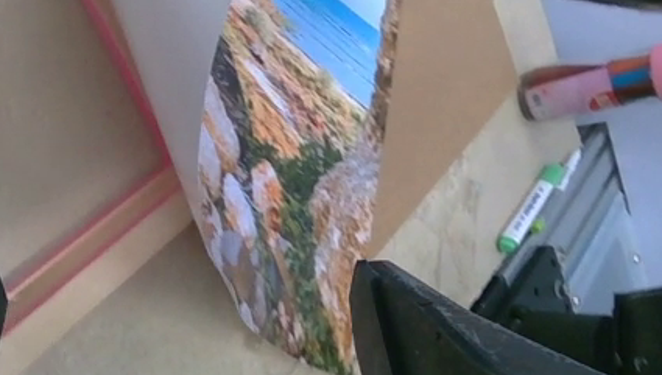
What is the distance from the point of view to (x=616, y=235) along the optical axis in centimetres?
69.5

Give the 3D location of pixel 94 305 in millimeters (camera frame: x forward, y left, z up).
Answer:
(237, 88, -44)

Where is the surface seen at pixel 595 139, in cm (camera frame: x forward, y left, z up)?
(68.6, -24.6, 4.7)

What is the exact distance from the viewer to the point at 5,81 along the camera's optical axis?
22.1 centimetres

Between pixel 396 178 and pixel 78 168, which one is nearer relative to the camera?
pixel 78 168

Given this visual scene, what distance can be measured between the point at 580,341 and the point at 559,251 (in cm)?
14.5

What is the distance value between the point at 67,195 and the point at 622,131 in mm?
592

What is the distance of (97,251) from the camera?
24.3 centimetres

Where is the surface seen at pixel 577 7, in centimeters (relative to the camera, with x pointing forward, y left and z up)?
(64.8, -21.9, 16.5)

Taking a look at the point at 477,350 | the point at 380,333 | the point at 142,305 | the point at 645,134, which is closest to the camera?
the point at 477,350

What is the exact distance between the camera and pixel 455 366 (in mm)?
99

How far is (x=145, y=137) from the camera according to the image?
269 mm

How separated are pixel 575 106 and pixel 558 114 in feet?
0.05

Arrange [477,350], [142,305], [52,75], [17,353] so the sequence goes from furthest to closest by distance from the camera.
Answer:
[142,305]
[52,75]
[17,353]
[477,350]

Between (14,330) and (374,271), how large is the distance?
135mm

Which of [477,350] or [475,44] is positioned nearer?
[477,350]

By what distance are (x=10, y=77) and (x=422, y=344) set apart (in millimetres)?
181

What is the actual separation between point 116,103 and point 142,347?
0.10 m

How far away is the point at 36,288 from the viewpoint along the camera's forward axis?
0.728ft

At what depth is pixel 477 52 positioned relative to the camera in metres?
0.51

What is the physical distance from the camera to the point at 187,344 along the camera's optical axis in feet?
0.91

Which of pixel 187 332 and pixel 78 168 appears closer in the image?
pixel 78 168

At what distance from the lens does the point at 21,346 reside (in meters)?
0.21
